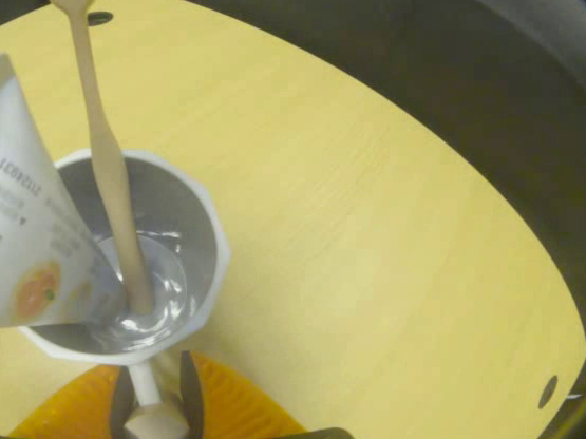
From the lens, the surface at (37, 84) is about 10.5 inches away.
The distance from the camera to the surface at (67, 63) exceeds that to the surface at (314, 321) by 2.7 inches.
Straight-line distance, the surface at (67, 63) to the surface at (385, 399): 18.6 inches.
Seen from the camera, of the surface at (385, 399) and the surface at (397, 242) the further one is the surface at (397, 242).
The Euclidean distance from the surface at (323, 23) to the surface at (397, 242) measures 17.0 inches.
